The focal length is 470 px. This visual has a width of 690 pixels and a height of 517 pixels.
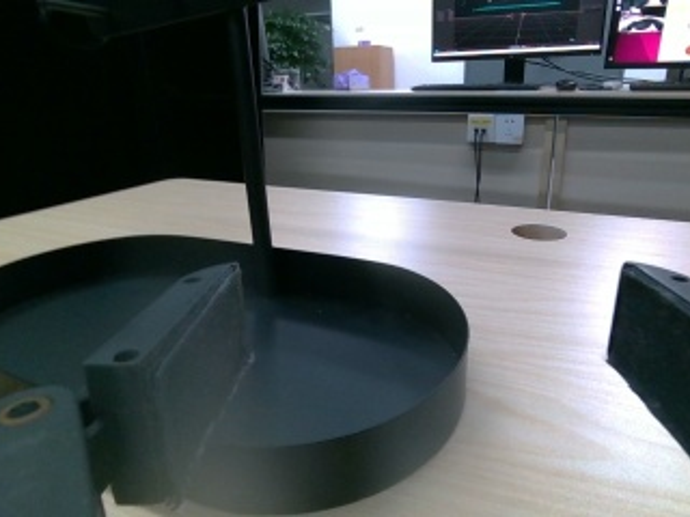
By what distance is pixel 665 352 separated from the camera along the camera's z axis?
76 millimetres

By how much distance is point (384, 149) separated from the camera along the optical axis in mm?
1517

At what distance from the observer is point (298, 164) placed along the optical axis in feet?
5.506

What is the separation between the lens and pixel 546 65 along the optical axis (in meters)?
1.588

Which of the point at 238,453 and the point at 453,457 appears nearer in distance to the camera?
the point at 238,453

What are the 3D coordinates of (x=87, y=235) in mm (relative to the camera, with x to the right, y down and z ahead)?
(-241, -21, 461)

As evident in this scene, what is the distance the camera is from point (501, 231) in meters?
0.430

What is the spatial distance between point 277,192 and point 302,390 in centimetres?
44.4

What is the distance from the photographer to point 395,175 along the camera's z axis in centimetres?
153.2

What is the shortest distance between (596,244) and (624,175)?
0.953 metres

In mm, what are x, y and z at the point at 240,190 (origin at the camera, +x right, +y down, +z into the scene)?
(-135, -89, 628)

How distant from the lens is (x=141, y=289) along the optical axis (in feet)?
1.111

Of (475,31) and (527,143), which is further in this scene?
(475,31)

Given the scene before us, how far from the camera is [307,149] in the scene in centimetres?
164.0

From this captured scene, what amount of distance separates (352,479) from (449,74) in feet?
7.379

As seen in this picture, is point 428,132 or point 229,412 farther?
point 428,132
